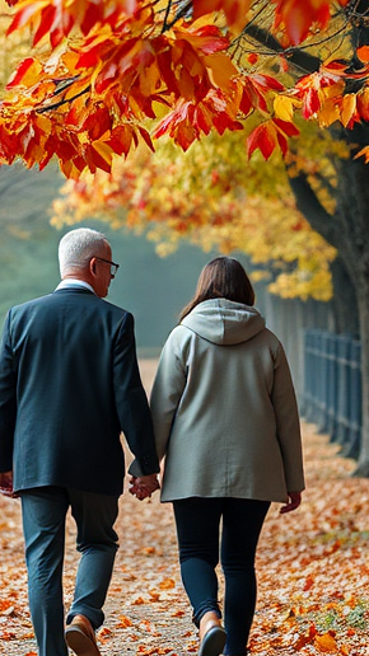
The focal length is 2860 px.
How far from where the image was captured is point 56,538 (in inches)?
472

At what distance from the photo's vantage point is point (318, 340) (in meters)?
50.6

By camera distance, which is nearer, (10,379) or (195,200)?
(10,379)

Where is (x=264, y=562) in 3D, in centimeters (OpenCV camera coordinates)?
(61, 180, 2202)

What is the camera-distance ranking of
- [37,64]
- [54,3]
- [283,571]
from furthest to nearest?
[283,571] → [37,64] → [54,3]

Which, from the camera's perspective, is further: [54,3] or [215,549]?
[215,549]

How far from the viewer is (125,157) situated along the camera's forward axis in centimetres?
1148

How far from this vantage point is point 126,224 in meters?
52.3

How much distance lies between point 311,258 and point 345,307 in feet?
7.03

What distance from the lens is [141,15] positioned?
872cm

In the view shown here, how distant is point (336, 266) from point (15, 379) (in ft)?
94.7

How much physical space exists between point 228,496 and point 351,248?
55.6ft

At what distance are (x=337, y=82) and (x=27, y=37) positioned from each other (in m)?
17.5

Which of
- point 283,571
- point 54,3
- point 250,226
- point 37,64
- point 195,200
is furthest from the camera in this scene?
point 250,226

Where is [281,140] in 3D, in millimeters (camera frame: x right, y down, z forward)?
(383, -738, 11245)

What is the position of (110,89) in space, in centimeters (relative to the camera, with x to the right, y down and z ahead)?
(-26, -83, 997)

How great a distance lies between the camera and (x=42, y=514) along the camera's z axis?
39.2 feet

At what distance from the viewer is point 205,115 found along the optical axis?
10.6 metres

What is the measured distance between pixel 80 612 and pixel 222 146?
16018mm

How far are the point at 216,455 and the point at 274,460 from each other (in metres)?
0.27

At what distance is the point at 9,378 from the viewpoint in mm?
12210

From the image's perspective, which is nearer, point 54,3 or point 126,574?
point 54,3

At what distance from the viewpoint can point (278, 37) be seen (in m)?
17.1
